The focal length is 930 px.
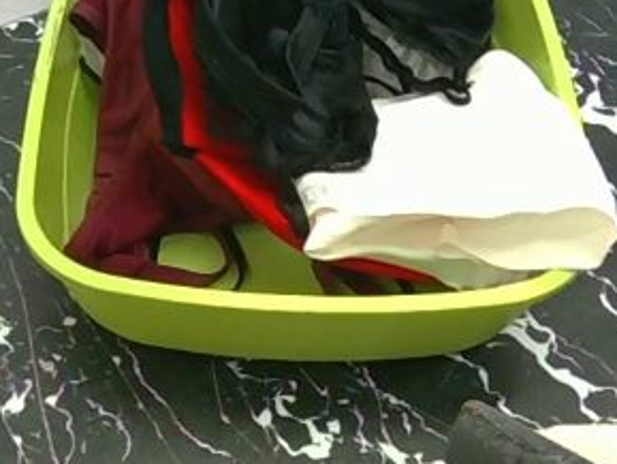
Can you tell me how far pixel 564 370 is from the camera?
484 mm

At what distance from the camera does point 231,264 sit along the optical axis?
1.649ft

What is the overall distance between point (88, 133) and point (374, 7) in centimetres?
17.6

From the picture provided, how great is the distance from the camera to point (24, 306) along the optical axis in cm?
48.2

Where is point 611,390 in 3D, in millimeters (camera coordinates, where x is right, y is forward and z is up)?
(149, 479, -80)

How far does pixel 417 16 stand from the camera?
54.8cm

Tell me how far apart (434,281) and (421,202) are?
53 mm

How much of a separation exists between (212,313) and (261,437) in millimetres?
77

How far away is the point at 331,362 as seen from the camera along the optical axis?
0.475m

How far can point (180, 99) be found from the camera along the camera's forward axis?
44.8 cm

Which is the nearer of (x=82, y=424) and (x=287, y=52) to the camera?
(x=82, y=424)

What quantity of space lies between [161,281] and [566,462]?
379mm

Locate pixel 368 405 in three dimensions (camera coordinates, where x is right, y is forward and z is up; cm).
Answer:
(2.8, 46.0, -8.6)

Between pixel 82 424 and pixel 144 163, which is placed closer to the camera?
pixel 82 424

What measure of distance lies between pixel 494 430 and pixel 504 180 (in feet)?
1.013

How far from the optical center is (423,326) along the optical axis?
1.390 ft

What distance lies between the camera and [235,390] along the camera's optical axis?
45.9cm

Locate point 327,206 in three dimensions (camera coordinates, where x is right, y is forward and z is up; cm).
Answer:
(0.7, 43.2, 1.1)

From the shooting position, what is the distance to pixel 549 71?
0.518m

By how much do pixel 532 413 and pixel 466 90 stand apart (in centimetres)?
17.5
